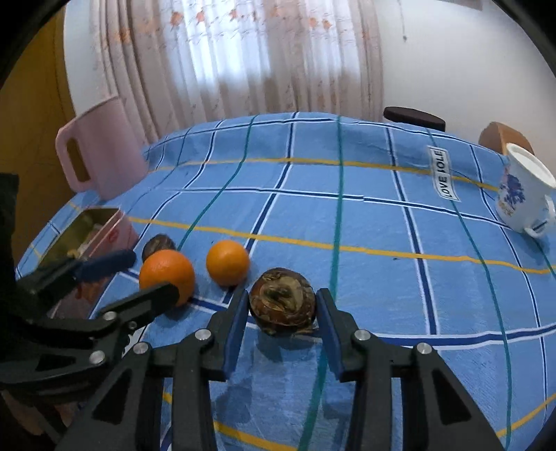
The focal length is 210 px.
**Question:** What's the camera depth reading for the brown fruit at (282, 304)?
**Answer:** Approx. 10.7 centimeters.

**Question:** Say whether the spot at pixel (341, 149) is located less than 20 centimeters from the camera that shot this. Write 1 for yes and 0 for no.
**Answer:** 0

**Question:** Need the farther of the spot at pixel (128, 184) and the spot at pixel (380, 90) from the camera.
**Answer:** The spot at pixel (380, 90).

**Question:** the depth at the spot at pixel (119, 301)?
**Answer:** Approx. 8.6 centimeters.

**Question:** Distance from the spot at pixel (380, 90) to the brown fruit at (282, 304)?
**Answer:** Approx. 244.7 centimeters.

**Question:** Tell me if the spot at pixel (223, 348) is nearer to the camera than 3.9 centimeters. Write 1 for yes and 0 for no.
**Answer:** 0

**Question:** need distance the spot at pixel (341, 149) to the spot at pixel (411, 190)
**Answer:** Approx. 11.7 centimeters.

